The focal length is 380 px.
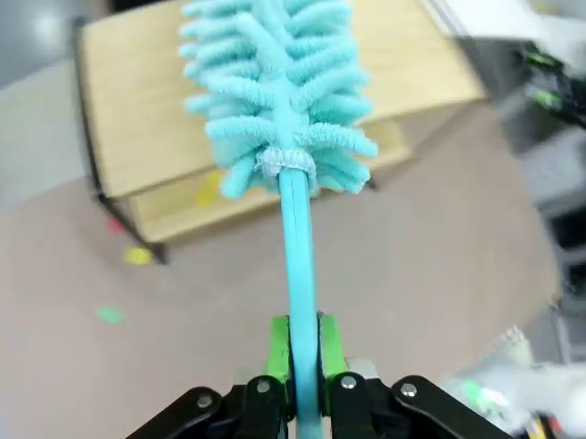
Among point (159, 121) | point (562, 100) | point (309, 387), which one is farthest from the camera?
point (562, 100)

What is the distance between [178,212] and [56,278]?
0.952ft

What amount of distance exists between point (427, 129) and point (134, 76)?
2.107 ft

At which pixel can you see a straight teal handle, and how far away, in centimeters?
(299,254), 12.2 centimeters

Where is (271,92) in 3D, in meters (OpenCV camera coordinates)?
(-0.007, -0.042, 0.121)

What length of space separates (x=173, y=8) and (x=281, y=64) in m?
0.289

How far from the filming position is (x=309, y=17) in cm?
12.7

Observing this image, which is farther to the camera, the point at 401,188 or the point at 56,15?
the point at 56,15

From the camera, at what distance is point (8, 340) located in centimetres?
50.0

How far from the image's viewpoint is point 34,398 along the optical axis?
485 millimetres

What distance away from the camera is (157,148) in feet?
0.960

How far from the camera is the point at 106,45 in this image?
309 millimetres

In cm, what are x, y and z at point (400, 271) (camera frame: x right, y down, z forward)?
(20.0, 9.6, 68.0)

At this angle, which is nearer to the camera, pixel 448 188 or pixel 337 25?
pixel 337 25

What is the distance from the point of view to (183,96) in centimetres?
30.9

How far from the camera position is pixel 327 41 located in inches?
4.97

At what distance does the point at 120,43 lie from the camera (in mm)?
312

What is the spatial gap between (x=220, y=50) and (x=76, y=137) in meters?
1.633
